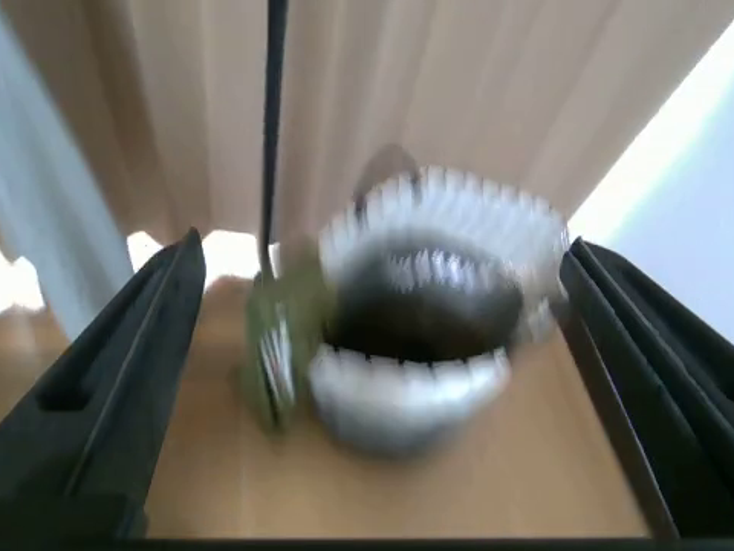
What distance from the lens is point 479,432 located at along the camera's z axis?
1.123 metres

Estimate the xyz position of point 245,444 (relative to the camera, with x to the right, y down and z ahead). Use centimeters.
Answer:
(-24.4, 33.8, 98.5)

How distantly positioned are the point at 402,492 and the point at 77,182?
809mm

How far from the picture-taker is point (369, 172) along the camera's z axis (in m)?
1.036

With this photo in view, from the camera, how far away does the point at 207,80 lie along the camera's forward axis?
0.861 metres

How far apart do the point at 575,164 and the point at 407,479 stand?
2.485 ft

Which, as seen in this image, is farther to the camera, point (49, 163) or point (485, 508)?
point (485, 508)

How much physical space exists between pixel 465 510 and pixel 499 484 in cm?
10.0

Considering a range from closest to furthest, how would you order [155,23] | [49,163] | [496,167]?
[49,163], [155,23], [496,167]

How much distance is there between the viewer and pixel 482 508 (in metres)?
1.025

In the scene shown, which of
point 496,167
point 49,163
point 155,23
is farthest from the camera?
point 496,167

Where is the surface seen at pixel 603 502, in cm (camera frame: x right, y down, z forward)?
(51.8, 49.9, 110.3)

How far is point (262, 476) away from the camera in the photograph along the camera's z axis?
95.9 cm

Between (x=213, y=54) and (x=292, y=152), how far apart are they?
0.248m

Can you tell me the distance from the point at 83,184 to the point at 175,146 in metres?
0.373

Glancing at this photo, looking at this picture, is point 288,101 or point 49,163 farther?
point 288,101

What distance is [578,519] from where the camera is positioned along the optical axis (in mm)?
1065

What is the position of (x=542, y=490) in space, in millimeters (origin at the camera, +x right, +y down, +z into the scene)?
(377, 464, 1082)

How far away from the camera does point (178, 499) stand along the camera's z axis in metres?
0.902

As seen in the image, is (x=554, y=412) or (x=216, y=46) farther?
(x=554, y=412)

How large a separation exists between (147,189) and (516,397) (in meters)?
0.961

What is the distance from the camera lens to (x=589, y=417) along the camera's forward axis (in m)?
1.223

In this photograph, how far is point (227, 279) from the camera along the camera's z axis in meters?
1.197
